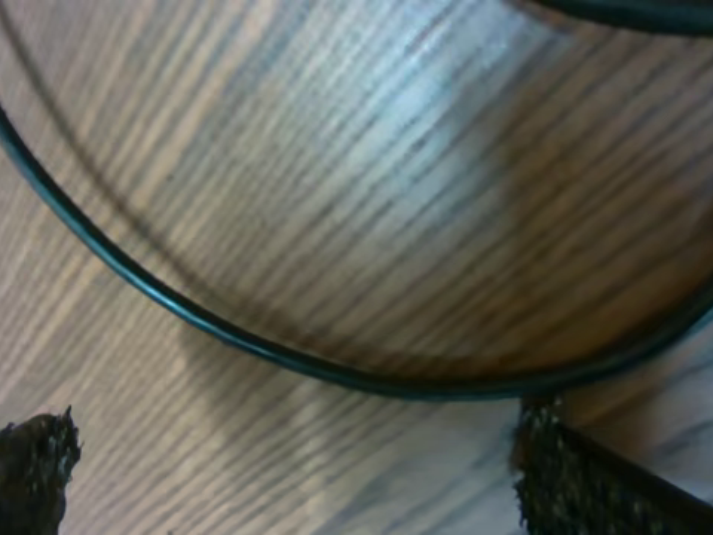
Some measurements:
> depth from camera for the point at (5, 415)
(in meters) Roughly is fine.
0.17m or so.
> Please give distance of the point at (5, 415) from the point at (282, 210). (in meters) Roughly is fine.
Best guess: 0.15m.
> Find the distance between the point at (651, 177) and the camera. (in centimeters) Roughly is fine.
It's 8cm away.
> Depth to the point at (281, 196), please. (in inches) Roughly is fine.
Approximately 4in.
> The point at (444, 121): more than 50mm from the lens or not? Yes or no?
Yes
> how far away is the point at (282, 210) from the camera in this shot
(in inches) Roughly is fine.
Roughly 4in.
